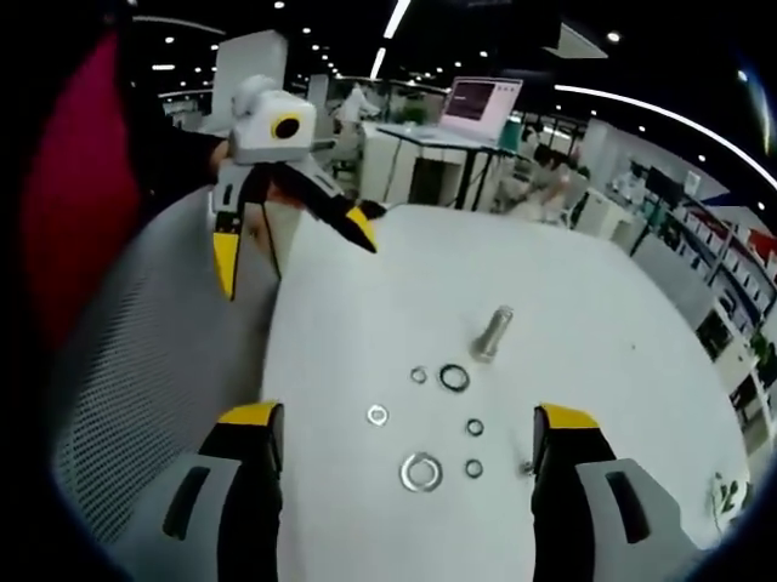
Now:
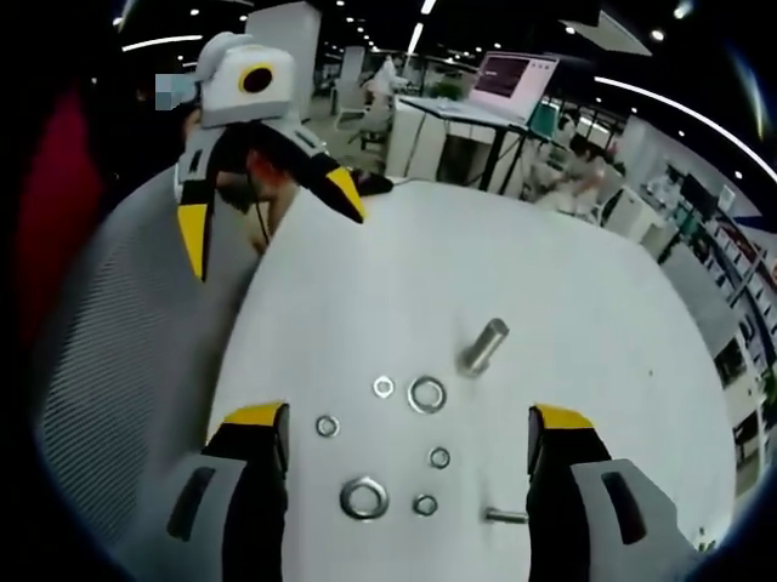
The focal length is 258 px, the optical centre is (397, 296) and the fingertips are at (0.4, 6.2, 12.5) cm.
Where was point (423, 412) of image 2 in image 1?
[453, 392]
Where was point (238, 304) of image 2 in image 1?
[267, 321]
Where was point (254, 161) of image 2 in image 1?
[272, 194]
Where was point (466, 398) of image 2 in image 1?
[485, 378]
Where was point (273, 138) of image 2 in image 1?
[297, 179]
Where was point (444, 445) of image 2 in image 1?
[476, 417]
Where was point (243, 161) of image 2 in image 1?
[265, 195]
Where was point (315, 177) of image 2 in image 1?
[335, 215]
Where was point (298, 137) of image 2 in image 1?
[318, 179]
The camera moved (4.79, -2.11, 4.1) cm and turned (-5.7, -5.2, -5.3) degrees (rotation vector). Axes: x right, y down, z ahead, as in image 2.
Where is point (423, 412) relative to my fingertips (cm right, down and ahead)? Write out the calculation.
In image 1: (453, 392)
Lens distortion: small
Without the rotation = (453, 392) rotated by (5.7, 5.2, 5.3) degrees = (468, 371)
Disparity in x = 468 − 423 = 45 px
Pixels from centre = 468 − 397 = 71 px
Depth = (focal length × move right − pixels from centre × move ahead) ÷ disparity = (258 × 4.79 − 71 × 4.1) ÷ 45 = (1235.82 − 291.1) ÷ 45 = 944.72 ÷ 45 = 21.0 cm
Right of the camera ≈ 2.3 cm
Down from the camera ≈ 10.3 cm
Offset = (right, down, depth) − fingertips = (2.3, 10.3, 21.0) − (0.4, 6.2, 12.5) = (1.9, 4.1, 8.5) cm
Is that point where the fingertips would close? no
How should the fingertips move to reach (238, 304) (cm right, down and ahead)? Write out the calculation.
In image 1: (267, 321)
Lens distortion: too large to triangulate
Estimated depth ≈ 25.6 cm
Right of the camera ≈ -18.3 cm
Down from the camera ≈ 1.0 cm
Offset = (right, down, depth) − fingertips = (-18.3, 1.0, 25.6) − (0.4, 6.2, 12.5) = (-18.7, -5.2, 13.1) cm
Is that point where the fingertips would close? no
